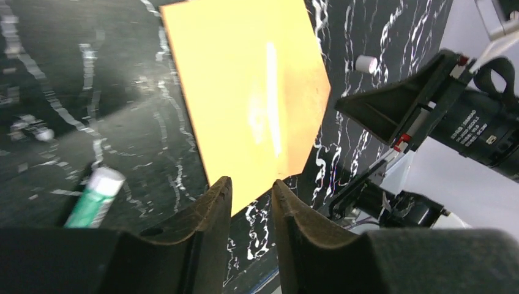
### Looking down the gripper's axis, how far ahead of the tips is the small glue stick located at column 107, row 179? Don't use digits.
two centimetres

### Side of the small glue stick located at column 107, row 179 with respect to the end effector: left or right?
left

